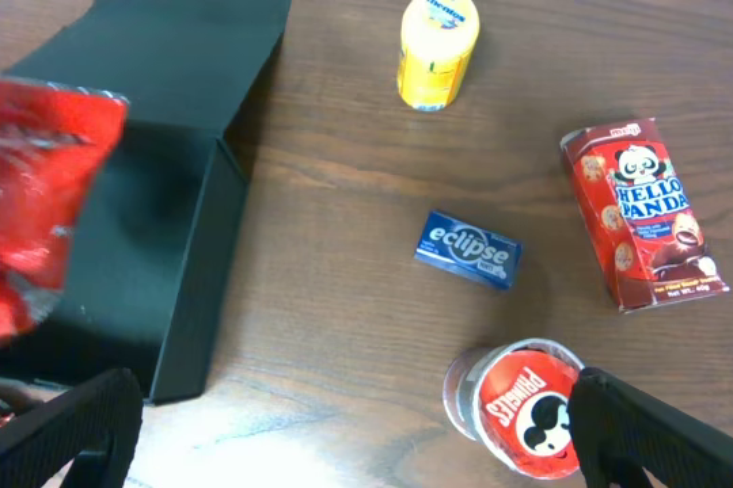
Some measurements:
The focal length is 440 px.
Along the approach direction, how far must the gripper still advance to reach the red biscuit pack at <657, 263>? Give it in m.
0.208 m.
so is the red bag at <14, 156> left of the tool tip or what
Yep.
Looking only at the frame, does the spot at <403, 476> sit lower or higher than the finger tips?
Lower.
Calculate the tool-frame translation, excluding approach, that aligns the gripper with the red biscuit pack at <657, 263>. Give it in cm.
Right by 21.7 cm; down by 7.3 cm.
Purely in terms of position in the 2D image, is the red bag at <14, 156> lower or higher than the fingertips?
Higher.
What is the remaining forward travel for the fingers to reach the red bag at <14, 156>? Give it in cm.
12.4 cm.
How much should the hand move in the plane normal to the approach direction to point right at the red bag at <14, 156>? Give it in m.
Left by 0.155 m; up by 0.024 m.
